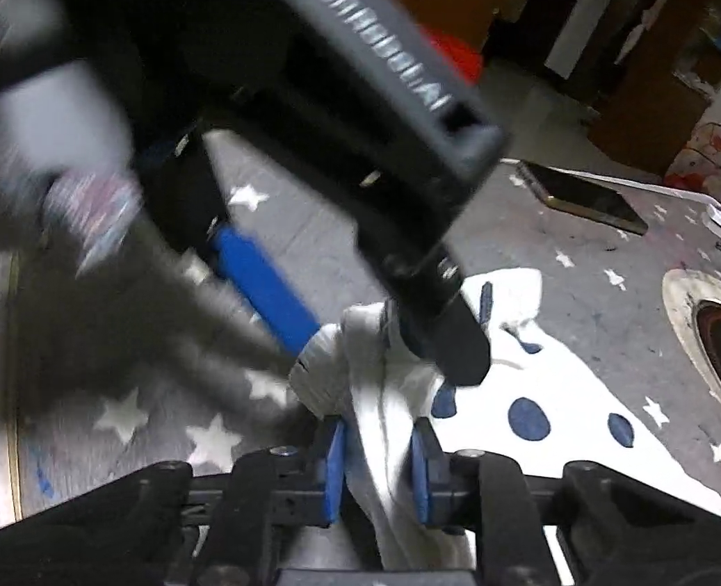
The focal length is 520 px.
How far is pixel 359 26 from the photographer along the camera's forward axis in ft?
0.261

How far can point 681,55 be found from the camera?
9.637ft

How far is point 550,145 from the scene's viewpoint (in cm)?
300.7

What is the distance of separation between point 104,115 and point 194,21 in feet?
0.110

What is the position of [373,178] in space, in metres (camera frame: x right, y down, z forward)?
(0.003, -0.024, 0.109)

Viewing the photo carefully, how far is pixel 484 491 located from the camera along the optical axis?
82 millimetres

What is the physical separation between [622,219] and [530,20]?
477.0 cm

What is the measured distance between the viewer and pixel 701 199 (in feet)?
2.756

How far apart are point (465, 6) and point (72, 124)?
240.0 cm

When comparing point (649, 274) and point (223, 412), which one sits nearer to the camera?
point (223, 412)

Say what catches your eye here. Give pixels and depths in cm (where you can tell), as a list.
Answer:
- phone [584,198]: 49.5 cm
- garment [573,379]

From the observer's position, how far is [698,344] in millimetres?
387

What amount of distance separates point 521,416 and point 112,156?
0.553 ft

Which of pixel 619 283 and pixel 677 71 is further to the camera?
pixel 677 71

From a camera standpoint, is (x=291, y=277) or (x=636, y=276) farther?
(x=636, y=276)

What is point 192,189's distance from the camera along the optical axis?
159 millimetres

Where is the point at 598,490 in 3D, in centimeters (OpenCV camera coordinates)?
(4.0, 3.3, 7.6)

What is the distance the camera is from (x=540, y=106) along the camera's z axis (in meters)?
3.740
